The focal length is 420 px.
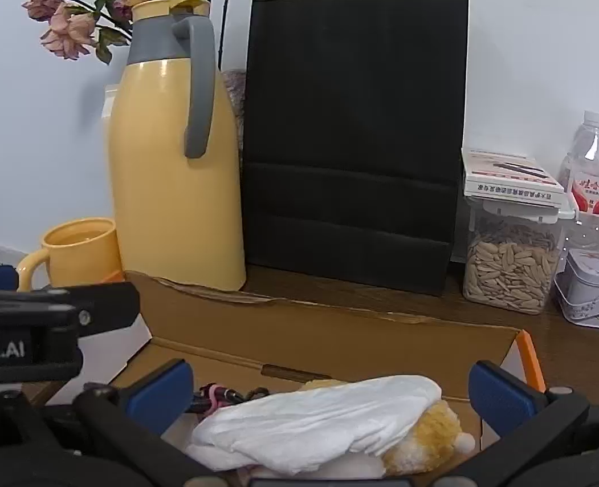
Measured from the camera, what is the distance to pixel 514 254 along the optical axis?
1.301ft

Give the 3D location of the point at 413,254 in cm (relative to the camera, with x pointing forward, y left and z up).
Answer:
(45.3, -12.4, -1.1)

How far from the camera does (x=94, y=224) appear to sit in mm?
475

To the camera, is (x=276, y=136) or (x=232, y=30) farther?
(x=232, y=30)

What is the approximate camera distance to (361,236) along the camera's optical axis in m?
0.472

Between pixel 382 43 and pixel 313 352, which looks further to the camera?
pixel 382 43

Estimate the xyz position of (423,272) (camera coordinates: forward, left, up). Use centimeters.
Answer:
(45.5, -13.7, -3.2)

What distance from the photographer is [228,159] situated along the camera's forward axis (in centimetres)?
41.0

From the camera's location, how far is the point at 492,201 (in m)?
0.377

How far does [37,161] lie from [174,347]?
74.6 cm

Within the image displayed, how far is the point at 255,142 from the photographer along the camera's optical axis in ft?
1.621

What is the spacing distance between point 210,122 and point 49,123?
0.657 meters

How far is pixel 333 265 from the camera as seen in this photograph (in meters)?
0.498

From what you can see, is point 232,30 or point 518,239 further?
point 232,30

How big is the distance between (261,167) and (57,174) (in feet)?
1.918

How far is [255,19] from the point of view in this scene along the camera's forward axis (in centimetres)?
44.8

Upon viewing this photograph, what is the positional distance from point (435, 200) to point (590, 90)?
10.28 inches
